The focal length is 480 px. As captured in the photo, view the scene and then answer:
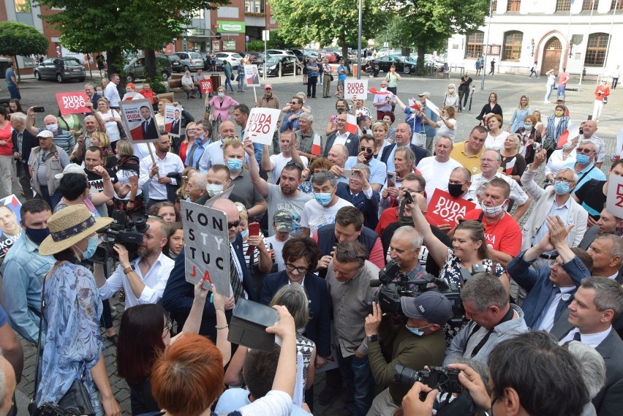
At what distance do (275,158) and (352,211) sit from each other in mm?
2921

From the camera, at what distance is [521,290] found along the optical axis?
16.0 feet

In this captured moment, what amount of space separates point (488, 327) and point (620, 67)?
45.8 metres

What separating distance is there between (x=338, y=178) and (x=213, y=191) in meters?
1.83

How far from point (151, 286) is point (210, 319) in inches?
30.7

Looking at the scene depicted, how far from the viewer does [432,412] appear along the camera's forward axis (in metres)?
2.38

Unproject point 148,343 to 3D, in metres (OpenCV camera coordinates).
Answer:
(-0.98, 0.82, 2.88)

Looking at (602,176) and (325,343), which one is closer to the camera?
(325,343)

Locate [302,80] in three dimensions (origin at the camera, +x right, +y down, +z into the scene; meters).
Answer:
(-0.61, -8.53, 31.88)

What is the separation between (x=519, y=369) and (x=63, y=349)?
2.61 m

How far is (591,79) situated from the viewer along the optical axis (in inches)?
1620

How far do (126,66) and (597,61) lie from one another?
39.4m

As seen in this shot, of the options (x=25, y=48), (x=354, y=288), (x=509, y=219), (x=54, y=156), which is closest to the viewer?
(x=354, y=288)

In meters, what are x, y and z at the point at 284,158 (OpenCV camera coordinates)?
(-0.40, -0.72, 6.93)

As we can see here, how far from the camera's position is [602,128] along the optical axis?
18234mm

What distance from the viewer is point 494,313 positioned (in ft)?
9.96

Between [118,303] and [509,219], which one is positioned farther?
[118,303]

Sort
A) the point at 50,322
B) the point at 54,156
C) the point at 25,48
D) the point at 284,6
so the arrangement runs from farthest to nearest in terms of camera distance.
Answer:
the point at 284,6 → the point at 25,48 → the point at 54,156 → the point at 50,322

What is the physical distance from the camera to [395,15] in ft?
133

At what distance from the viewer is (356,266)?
3.76m

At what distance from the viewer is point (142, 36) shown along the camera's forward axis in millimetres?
20484

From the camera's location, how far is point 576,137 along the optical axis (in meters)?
8.66

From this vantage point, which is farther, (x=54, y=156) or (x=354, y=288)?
(x=54, y=156)
